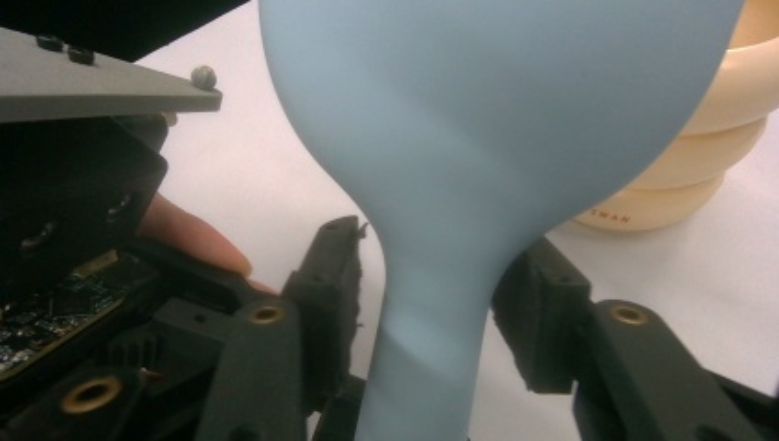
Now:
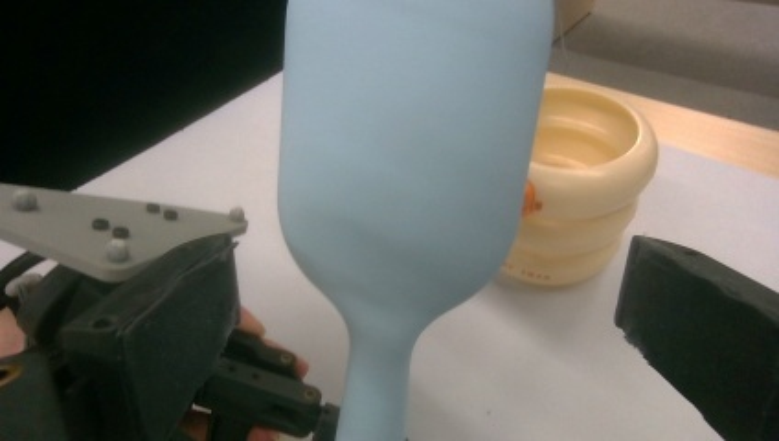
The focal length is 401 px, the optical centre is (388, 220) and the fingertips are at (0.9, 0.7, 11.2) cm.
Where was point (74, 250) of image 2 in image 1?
out of view
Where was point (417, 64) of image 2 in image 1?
out of view
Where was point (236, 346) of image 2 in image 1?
[199, 283]
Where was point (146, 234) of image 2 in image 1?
[21, 68]
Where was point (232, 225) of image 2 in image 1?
[191, 91]
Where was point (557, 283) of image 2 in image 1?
[634, 229]
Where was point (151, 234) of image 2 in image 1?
[32, 70]
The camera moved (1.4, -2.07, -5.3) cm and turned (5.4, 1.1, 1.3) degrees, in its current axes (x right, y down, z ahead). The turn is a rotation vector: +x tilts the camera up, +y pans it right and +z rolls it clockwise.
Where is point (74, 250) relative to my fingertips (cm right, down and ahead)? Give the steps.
In image 1: out of view, so can't triangulate
Depth by eye ≈ 11.4 cm
Right of the camera = (x − centre x) × depth / focal length = (74 − 388) × 11.4 / 401 = -8.9 cm
Down from the camera = (y − centre y) × depth / focal length = (250 − 220) × 11.4 / 401 = 0.9 cm
Offset = (right, down, depth) − fingertips = (-8.9, 0.9, 11.4) − (0.9, 0.7, 11.2) = (-9.8, 0.2, 0.2) cm
Would the fingertips close on that exact spot? no
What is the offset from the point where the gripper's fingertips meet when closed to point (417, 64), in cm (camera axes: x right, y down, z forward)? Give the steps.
In image 1: out of view, so can't triangulate
Depth by eye ≈ 9.5 cm
Right of the camera = (x − centre x) × depth / focal length = (417 − 388) × 9.5 / 401 = 0.7 cm
Down from the camera = (y − centre y) × depth / focal length = (64 − 220) × 9.5 / 401 = -3.7 cm
Offset = (right, down, depth) − fingertips = (0.7, -3.7, 9.5) − (0.9, 0.7, 11.2) = (-0.2, -4.4, -1.7) cm
Would the fingertips close on that exact spot? no
